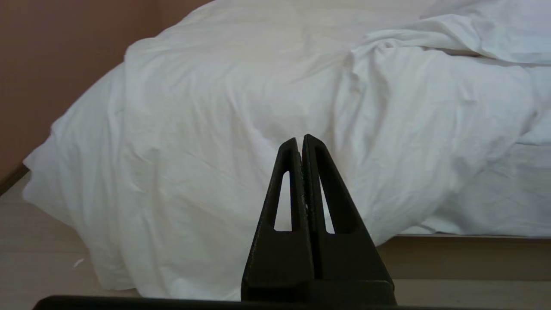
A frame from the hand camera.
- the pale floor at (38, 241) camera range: 35.6 in.
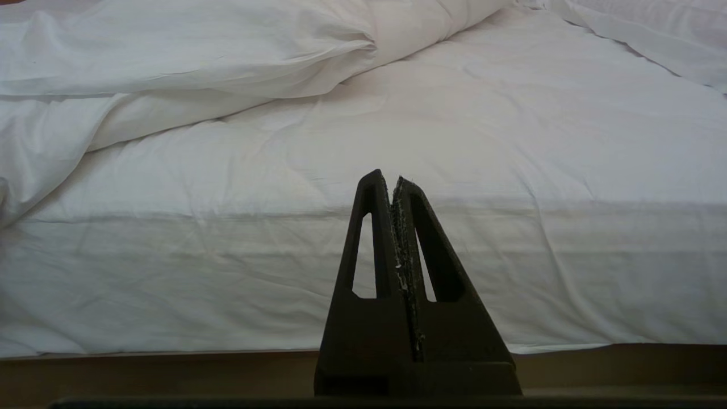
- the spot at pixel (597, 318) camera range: 17.4 in.
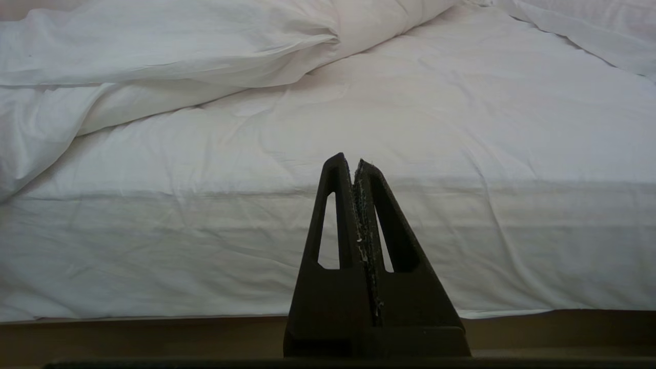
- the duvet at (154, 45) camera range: 16.4 in.
